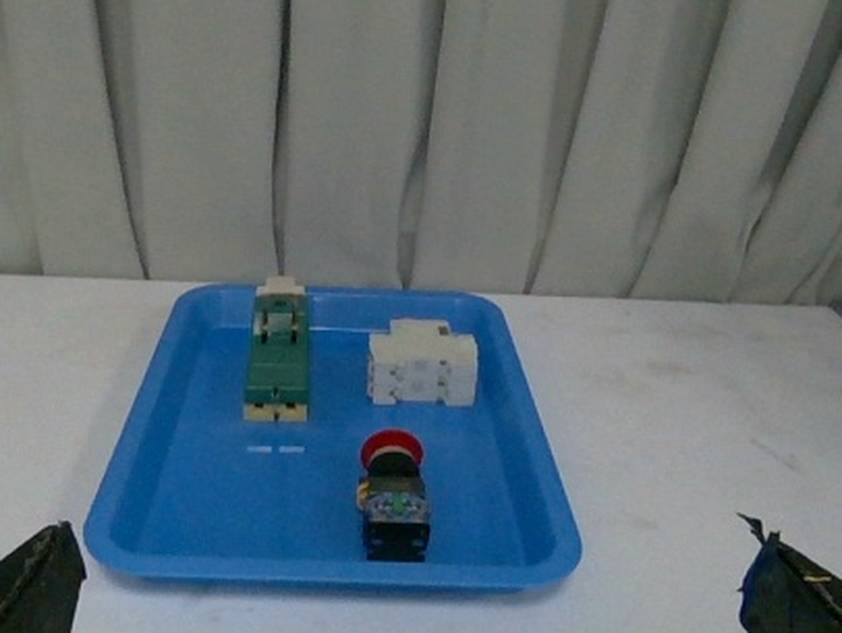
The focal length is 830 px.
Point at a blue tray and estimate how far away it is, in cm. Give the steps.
Position in the image: (212, 497)
Edge pixels: (122, 430), (549, 445)
Size in the image = √((549 − 122)² + (445 − 430)²) = 427 px
Actual size ≈ 26.0 cm
Distance = focal length × actual size / size in the image = 830 × 26.0 / 427 = 50.5 cm
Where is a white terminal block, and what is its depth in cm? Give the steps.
Position in the image: (424, 362)
Edge pixels: (370, 361), (476, 363)
Size in the image = √((476 − 370)² + (363 − 361)²) = 106 px
Actual size ≈ 7.3 cm
Distance = focal length × actual size / size in the image = 830 × 7.3 / 106 = 57.2 cm
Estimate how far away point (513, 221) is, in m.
0.705
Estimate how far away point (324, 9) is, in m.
0.602
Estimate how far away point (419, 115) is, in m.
0.655
